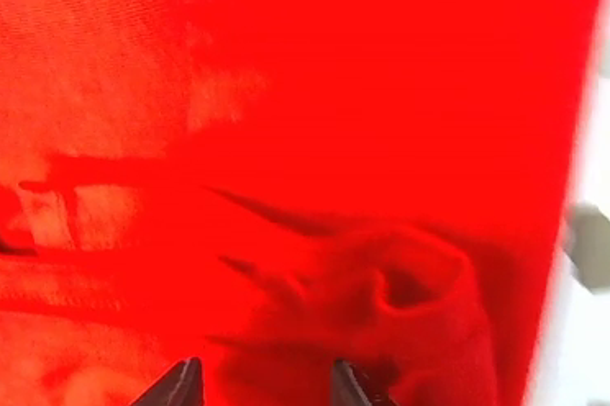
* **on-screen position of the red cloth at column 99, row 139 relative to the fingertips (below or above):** above
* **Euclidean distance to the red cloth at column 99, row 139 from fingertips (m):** 0.069
